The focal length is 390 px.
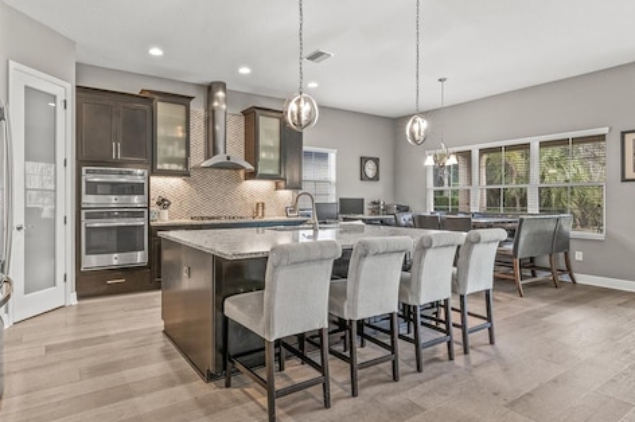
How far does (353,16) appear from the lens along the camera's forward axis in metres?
3.78

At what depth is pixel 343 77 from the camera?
224 inches

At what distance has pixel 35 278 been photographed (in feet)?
12.3

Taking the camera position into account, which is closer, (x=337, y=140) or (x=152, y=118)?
(x=152, y=118)

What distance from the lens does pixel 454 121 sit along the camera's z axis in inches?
295

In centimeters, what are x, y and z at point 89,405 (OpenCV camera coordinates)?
(-132, 112, 215)

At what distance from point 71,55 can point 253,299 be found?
3.74m

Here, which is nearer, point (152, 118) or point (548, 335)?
point (548, 335)

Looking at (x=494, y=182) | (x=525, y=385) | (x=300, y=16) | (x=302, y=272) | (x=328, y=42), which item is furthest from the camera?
(x=494, y=182)

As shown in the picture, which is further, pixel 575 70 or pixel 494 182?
pixel 494 182

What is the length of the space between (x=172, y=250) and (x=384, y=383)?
1828 millimetres

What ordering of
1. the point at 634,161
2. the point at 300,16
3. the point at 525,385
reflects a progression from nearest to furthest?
1. the point at 525,385
2. the point at 300,16
3. the point at 634,161

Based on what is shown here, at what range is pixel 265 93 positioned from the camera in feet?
21.2

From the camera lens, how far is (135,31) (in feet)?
12.8

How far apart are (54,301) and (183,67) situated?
3253 millimetres

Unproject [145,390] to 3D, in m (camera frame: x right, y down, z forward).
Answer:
(-1.07, 1.11, 2.35)

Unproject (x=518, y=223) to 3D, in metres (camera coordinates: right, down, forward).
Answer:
(2.46, 0.15, 5.21)

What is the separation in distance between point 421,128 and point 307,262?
87.2 inches

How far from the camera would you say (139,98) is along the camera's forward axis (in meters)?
4.78

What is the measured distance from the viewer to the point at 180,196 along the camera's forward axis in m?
5.55

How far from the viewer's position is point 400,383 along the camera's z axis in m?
2.62

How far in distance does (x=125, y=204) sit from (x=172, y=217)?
926 millimetres

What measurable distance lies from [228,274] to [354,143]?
586 cm
